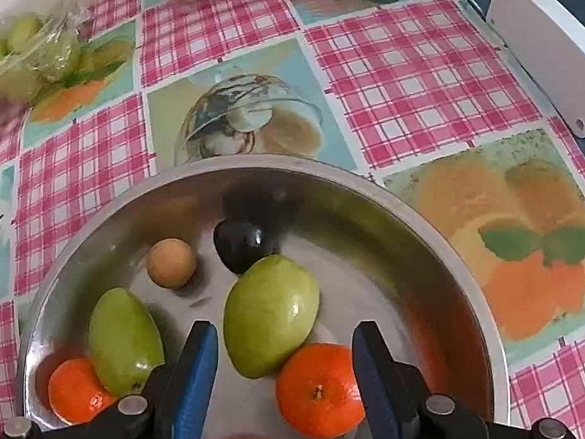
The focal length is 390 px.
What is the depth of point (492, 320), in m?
0.136
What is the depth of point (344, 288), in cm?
18.4
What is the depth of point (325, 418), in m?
0.137
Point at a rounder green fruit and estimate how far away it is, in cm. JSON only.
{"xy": [270, 310], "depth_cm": 15.5}
